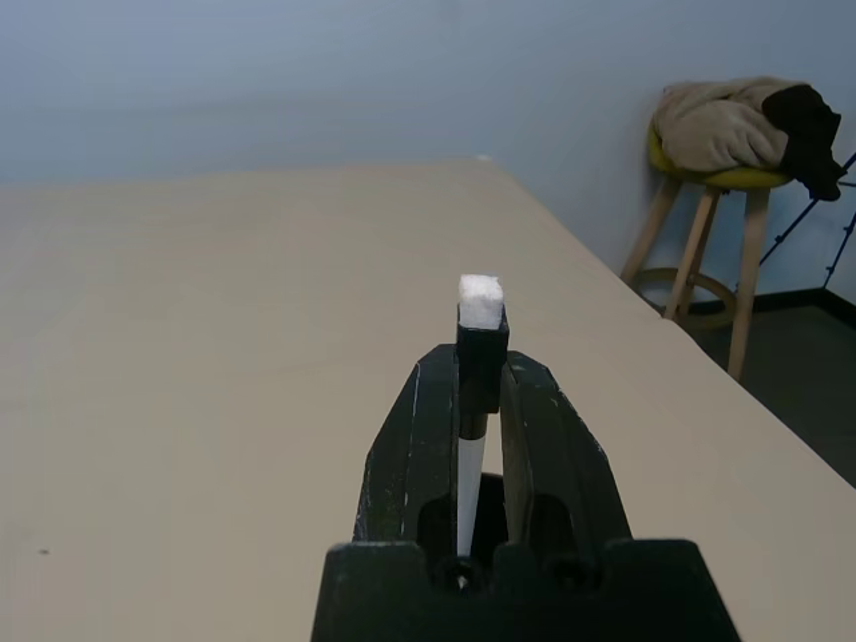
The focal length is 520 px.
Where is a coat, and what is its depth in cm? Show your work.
Pixel: (734, 126)
Endpoints: (743, 165), (763, 78)
Apparent size = √((763 - 743)² + (165 - 78)²) = 89 px
Actual size ≈ 20.2 cm
Depth = focal length · actual size / apparent size = 520 · 20.2 / 89 = 118.0 cm
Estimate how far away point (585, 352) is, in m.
0.46
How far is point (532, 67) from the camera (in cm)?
125.9
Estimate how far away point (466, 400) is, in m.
0.13
